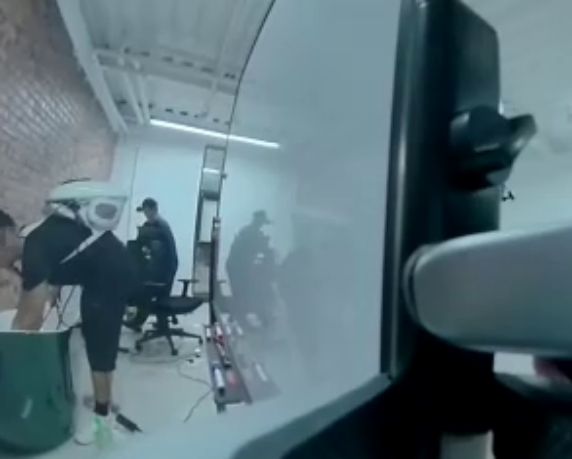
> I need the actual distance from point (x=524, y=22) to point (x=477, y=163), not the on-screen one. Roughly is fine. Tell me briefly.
Between point (x=524, y=22) and point (x=477, y=163), the distance is 242 cm.
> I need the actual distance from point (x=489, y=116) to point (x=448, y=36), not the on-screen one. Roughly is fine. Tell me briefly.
Between point (x=489, y=116) and point (x=448, y=36), the distance is 3 cm.
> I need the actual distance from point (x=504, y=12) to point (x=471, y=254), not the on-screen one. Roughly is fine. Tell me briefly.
Between point (x=504, y=12) and point (x=471, y=254), the distance is 238 cm.
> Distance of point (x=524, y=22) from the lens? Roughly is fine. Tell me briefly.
From the lens, point (x=524, y=22) is about 132 cm away.
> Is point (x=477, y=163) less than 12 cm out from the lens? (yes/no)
yes
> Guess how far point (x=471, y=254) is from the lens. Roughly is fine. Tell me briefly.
Point (x=471, y=254) lies at roughly 6 cm from the camera.
